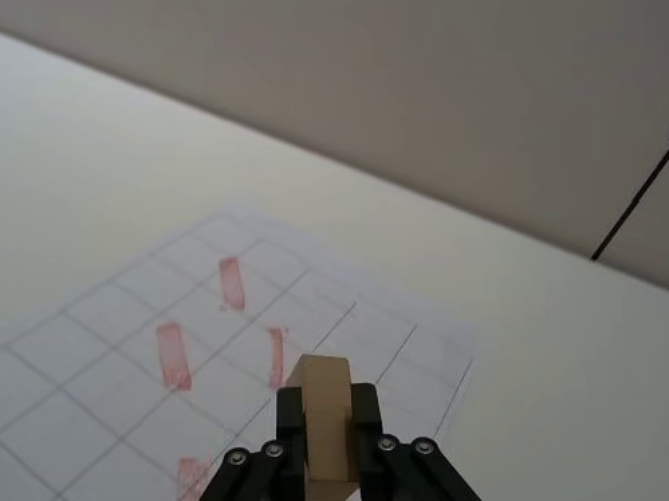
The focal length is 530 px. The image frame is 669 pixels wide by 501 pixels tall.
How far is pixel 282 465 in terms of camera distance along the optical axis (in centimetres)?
14.3

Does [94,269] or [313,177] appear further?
[313,177]

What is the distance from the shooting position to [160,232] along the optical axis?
33.2 cm

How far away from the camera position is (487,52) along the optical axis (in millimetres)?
389

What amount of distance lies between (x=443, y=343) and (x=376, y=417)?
175 mm

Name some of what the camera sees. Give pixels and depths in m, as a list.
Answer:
- stamp (321, 413): 0.162 m
- paper (74, 393): 0.234 m

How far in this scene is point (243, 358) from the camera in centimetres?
27.4

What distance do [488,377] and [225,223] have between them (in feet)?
0.635

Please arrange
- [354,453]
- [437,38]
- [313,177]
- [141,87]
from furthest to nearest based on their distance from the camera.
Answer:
[141,87] > [313,177] > [437,38] > [354,453]

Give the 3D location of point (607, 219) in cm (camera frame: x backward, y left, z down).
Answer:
(-43.0, -21.8, -2.5)

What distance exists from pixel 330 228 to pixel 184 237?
10.5cm

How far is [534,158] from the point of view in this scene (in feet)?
1.385

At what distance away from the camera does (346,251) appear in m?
0.368

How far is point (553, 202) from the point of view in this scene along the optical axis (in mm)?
437

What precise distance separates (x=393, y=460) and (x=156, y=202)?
0.872 ft

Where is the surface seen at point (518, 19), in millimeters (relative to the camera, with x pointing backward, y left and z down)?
(-371, -126, -159)

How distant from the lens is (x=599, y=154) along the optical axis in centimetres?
40.5

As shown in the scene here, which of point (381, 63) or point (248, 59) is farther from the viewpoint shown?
point (248, 59)
